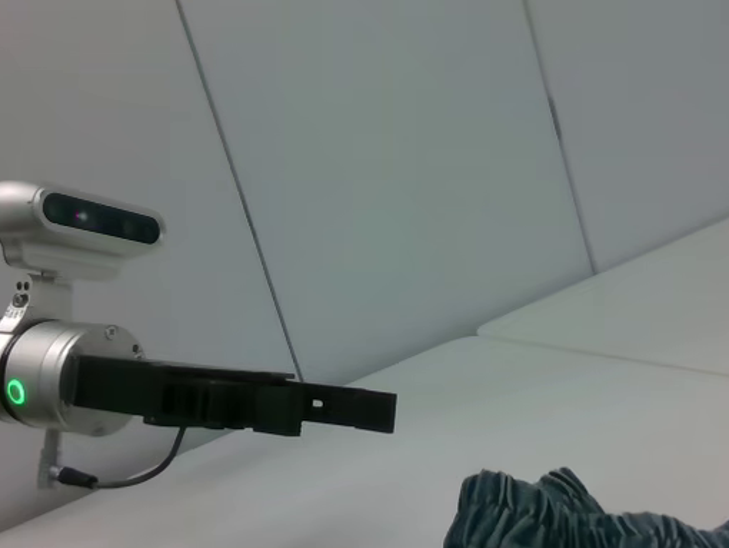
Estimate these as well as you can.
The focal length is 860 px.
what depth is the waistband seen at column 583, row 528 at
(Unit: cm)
Around 37.7 cm.
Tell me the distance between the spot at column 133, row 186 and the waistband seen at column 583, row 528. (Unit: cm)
The distance is about 57.4 cm.
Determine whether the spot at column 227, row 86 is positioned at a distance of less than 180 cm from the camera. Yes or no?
yes
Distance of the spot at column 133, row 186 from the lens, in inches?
It's roughly 32.3 in from the lens.
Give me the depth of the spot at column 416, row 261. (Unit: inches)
Looks like 37.3 in.
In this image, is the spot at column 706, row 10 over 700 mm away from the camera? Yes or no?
yes
